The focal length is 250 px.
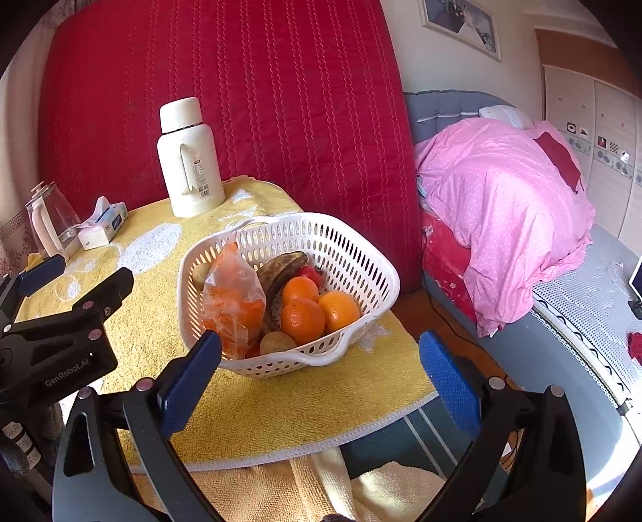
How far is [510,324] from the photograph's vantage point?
2.310 feet

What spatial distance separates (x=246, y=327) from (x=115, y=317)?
0.767 feet

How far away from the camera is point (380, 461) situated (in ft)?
0.423

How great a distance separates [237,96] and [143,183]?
48.0cm

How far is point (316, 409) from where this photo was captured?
0.162m

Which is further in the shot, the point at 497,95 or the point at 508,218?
the point at 497,95

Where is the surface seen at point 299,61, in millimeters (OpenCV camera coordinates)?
(-74, -808, 742)

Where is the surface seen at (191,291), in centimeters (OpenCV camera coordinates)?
(-10.7, 2.4, 18.8)

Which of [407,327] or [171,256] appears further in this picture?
[407,327]

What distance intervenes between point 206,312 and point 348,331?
94mm

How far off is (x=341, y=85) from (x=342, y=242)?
913 mm

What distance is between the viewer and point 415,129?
114.9 centimetres

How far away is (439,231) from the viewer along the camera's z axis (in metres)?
1.065

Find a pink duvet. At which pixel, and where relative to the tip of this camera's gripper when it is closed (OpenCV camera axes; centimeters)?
(510,201), offset (69.1, -25.9, 54.1)

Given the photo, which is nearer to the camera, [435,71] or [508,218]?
[508,218]

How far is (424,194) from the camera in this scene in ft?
3.713

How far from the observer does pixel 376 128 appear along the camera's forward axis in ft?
3.013

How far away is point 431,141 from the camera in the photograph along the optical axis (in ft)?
3.741
